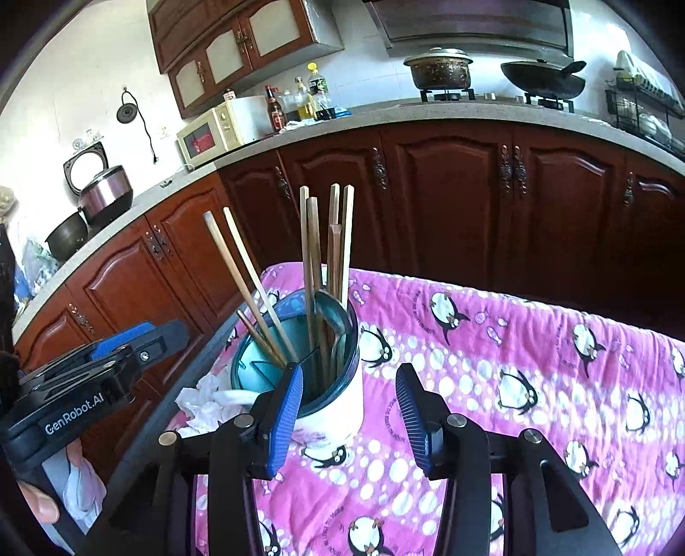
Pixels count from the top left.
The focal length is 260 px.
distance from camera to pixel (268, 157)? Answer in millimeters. roughly 894 mm
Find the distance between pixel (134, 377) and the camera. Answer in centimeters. roughly 9.6 cm
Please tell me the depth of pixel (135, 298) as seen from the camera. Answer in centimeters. roughly 79.9 cm
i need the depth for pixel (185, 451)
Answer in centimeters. roughly 6.5 cm
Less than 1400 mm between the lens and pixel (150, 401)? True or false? true
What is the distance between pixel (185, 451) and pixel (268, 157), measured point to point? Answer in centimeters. roughly 106.7 cm
